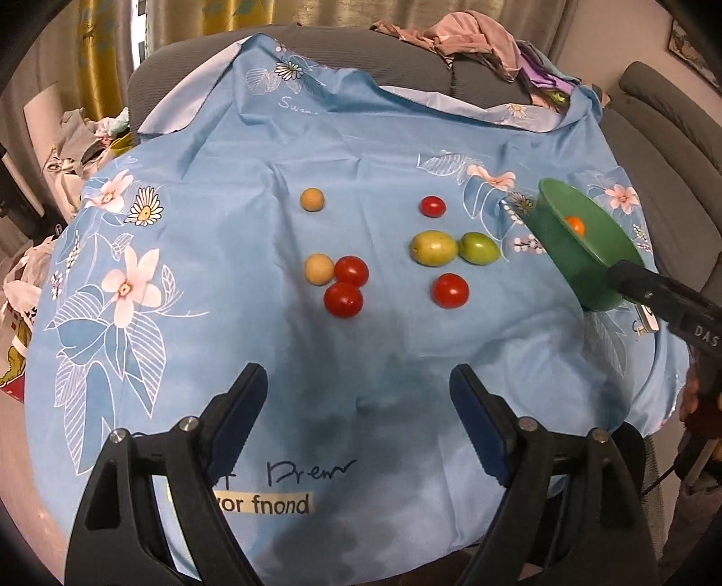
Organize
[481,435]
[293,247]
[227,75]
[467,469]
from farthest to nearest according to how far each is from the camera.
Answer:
[227,75], [293,247], [467,469], [481,435]

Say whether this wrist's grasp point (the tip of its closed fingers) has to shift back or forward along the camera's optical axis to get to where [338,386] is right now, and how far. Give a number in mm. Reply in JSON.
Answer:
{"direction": "forward", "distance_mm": 49}

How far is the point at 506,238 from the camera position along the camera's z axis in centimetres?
29.1

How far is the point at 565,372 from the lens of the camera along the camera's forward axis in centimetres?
20.5

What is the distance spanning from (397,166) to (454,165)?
92mm

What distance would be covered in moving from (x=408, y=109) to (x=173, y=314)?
60.7 centimetres

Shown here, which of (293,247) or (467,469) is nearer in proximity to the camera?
(467,469)

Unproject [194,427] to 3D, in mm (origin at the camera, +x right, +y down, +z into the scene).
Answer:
(-50, 40, 65)

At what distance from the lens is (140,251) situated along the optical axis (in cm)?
21.1

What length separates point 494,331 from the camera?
0.226 m

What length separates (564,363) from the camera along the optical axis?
209 millimetres

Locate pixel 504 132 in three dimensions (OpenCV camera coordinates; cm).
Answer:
(35.9, -40.7, 54.0)

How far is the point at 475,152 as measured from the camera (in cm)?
44.4

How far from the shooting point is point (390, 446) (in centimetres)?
14.6

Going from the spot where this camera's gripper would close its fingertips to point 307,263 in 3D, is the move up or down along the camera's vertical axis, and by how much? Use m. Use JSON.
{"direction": "up", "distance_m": 0.060}

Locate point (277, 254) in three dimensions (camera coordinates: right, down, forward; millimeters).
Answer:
(-66, -32, 208)

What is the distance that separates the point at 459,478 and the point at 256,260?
0.225 m

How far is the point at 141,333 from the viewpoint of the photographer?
0.570 ft

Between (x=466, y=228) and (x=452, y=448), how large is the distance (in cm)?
24.8

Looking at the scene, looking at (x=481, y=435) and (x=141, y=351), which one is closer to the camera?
(x=481, y=435)

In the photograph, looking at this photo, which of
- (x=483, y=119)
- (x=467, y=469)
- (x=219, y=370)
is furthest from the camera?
(x=483, y=119)

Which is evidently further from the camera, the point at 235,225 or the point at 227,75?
the point at 227,75

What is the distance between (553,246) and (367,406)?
26.1 centimetres

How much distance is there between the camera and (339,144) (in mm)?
333

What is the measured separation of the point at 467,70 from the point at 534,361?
2.317ft

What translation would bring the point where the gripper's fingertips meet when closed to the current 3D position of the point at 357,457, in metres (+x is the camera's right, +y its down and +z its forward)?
(-0.002, 0.058, 0.007)

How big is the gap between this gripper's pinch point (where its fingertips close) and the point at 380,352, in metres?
0.076
